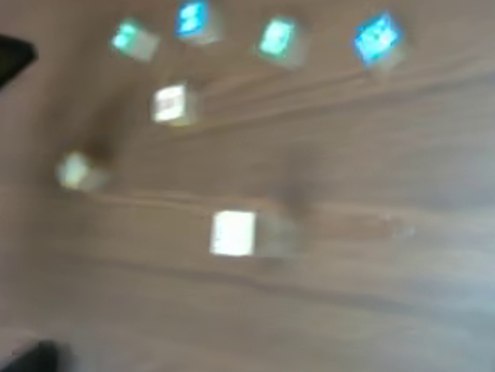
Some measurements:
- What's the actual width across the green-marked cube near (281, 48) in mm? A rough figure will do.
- Probably around 38 mm.
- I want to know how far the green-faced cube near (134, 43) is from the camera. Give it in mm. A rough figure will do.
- That's 579 mm.
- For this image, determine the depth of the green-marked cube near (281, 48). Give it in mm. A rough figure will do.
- It's 482 mm away.
